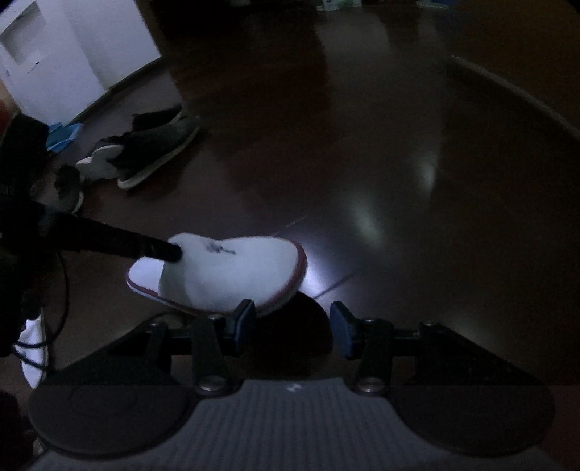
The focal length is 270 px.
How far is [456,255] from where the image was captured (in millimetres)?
330

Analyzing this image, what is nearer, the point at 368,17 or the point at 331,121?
the point at 331,121

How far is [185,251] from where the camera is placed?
0.26 meters

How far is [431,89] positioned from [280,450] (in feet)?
2.57

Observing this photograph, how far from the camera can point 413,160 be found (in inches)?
17.26

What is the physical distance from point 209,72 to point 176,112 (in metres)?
0.41

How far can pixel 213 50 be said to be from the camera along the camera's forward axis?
3.930ft

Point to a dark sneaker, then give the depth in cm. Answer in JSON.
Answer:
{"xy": [156, 152], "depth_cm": 55.9}

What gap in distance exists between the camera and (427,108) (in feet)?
1.70

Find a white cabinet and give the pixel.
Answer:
[73,54]

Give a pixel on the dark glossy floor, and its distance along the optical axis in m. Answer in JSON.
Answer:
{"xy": [399, 145], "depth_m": 0.465}

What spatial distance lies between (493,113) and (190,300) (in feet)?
2.47

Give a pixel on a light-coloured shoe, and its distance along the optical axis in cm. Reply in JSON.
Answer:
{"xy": [100, 165], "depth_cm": 60.5}

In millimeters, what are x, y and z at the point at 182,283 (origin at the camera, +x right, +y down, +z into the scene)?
(-113, 40, 257)

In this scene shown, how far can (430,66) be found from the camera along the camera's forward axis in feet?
2.10

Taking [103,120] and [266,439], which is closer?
[266,439]

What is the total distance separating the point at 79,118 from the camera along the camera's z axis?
1212mm

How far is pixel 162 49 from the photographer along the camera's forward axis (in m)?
1.28

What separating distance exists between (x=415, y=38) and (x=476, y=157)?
2.753 ft

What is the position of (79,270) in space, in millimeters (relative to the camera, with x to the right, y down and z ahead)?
(-498, 62, 481)

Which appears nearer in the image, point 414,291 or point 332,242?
point 414,291
